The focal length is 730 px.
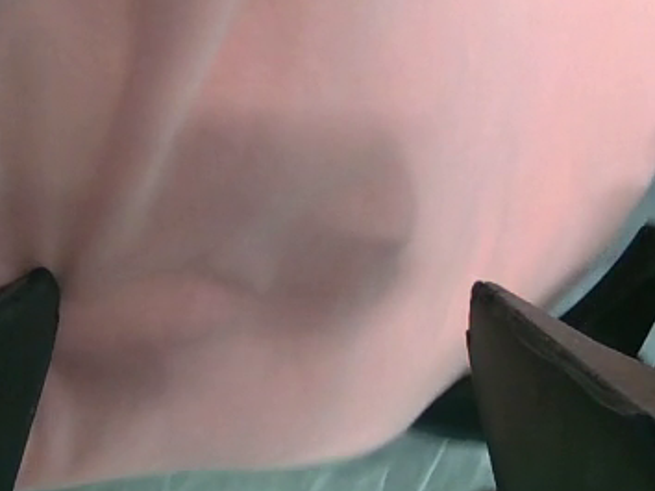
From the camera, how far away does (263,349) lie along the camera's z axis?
19.5 centimetres

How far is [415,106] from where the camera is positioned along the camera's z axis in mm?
179

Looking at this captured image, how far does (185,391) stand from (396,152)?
0.081 meters

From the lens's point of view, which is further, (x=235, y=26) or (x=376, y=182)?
(x=376, y=182)

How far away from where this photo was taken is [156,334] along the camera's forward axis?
16.4cm

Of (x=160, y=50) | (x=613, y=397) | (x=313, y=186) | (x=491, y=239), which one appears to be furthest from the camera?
(x=491, y=239)

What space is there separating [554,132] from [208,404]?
0.132m

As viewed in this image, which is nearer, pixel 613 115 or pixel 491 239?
pixel 491 239

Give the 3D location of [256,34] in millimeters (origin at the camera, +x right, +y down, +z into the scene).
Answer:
(-15, -43, 147)

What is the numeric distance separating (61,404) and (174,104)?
71 millimetres

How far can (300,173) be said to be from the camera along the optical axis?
165mm

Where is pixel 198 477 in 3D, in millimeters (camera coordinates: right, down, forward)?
(-38, 69, 217)

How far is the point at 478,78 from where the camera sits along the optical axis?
192 millimetres

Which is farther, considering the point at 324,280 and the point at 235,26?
the point at 324,280

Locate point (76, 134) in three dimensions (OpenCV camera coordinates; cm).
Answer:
(-4.8, -2.1, 13.5)

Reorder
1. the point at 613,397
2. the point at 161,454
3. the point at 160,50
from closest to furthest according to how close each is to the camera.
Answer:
the point at 613,397 < the point at 160,50 < the point at 161,454

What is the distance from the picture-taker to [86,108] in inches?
5.28

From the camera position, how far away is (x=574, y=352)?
0.345ft

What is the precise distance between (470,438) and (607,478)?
211mm

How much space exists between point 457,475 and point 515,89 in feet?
0.691

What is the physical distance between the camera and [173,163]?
5.74 inches

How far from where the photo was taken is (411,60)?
173 mm
